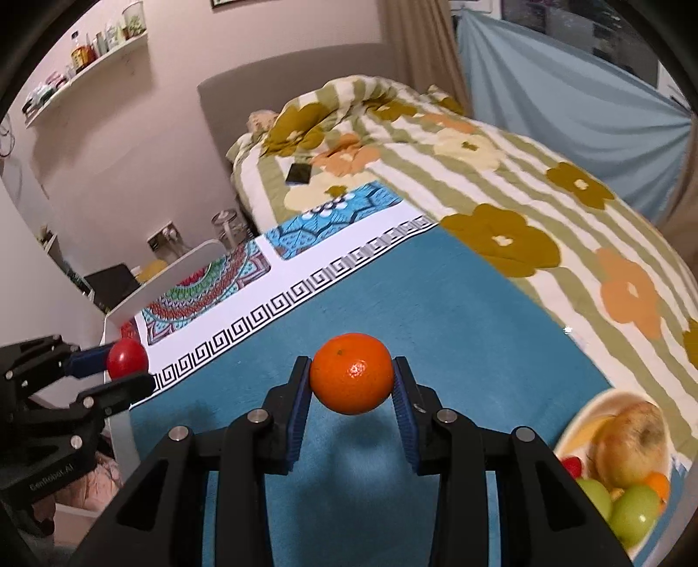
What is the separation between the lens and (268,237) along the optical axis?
32.7 cm

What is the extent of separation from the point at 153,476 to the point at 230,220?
1272mm

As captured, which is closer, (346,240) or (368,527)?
(368,527)

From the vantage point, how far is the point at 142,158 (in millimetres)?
805

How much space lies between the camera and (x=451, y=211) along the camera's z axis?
24.27 inches

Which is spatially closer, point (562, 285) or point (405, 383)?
point (405, 383)

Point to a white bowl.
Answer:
(580, 419)

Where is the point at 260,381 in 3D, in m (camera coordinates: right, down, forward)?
(-0.079, 0.074, 0.220)

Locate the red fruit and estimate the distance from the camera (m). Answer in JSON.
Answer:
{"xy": [127, 359], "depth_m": 0.114}

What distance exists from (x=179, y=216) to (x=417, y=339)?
1.353 meters

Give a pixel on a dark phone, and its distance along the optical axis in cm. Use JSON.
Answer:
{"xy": [299, 173], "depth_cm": 79.2}

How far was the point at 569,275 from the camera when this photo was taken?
1.448 ft

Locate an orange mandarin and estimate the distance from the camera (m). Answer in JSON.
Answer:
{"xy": [351, 373], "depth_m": 0.099}

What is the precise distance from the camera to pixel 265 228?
2.252 ft

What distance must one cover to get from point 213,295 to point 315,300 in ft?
0.416

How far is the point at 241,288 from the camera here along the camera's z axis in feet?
0.934

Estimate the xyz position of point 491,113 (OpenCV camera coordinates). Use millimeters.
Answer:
(786, -1022, 1061)

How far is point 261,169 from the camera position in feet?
2.674

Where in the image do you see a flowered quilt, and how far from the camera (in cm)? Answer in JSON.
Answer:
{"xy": [502, 183], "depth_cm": 66.1}

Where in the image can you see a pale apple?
(633,441)

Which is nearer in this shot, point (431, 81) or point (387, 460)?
point (387, 460)

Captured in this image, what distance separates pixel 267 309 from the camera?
0.867 feet

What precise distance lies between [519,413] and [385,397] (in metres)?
0.151
